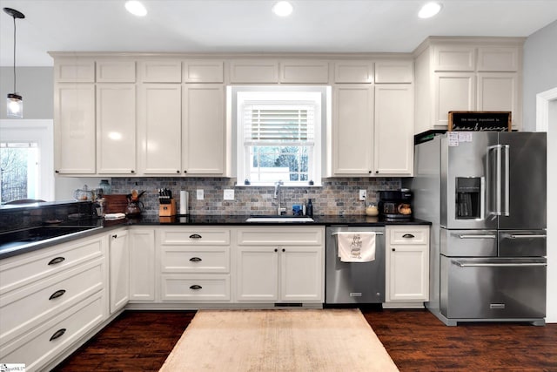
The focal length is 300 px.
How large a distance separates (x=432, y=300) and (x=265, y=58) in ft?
9.94

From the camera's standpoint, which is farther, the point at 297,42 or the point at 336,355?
the point at 297,42

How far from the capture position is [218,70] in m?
3.23

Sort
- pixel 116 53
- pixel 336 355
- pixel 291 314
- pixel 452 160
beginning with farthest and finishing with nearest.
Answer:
pixel 116 53
pixel 452 160
pixel 291 314
pixel 336 355

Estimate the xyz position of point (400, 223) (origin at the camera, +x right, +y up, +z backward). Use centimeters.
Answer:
(122, -37, -296)

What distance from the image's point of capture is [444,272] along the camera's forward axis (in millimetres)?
2752

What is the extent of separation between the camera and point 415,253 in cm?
298

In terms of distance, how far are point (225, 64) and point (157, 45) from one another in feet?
2.36

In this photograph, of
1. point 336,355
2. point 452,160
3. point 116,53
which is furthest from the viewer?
point 116,53

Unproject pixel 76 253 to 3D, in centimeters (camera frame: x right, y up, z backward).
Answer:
(-149, -50, -218)

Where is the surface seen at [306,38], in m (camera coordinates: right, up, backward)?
(0.28, 1.46, -2.95)

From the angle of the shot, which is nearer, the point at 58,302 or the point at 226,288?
the point at 58,302

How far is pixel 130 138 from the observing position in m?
3.22

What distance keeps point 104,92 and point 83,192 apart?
1169 millimetres

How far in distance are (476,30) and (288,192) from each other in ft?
8.09

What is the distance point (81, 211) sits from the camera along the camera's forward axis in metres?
3.05

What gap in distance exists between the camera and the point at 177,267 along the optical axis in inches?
115

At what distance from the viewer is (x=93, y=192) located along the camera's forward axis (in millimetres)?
3400

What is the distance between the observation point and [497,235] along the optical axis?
2.67 m

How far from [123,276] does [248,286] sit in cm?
119

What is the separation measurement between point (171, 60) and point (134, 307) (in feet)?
8.56

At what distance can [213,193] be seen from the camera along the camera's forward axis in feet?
11.7

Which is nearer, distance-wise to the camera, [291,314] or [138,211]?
[291,314]
